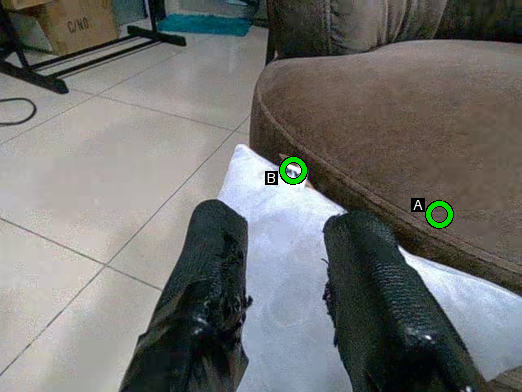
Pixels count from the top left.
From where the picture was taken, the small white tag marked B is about 28 centimetres away.
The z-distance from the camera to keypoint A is 24 centimetres.
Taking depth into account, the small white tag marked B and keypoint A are 11 centimetres apart.
